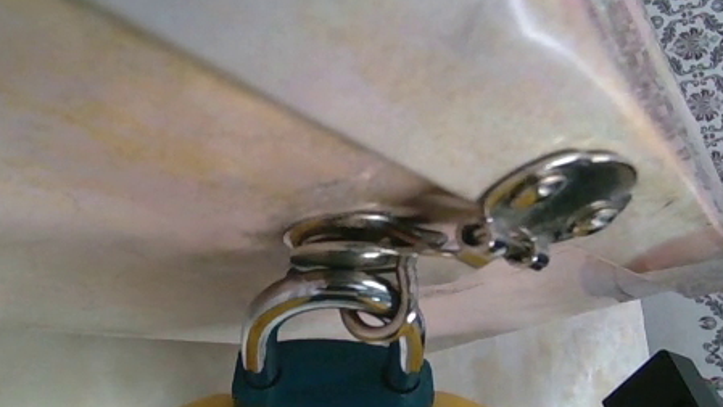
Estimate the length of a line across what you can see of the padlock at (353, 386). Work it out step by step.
Physical size: about 2.6 cm
Edges: (232, 386), (432, 386)
Apparent size = 432 - 232 = 200 px
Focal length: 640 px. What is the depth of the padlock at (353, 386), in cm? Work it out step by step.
Depth = focal length * physical size / apparent size = 640 * 2.6 / 200 = 8.3 cm
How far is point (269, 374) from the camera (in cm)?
7.9
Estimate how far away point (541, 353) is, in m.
0.36
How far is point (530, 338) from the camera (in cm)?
34.8
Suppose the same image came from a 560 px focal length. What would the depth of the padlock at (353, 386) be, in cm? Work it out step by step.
Depth = focal length * physical size / apparent size = 560 * 2.6 / 200 = 7.3 cm
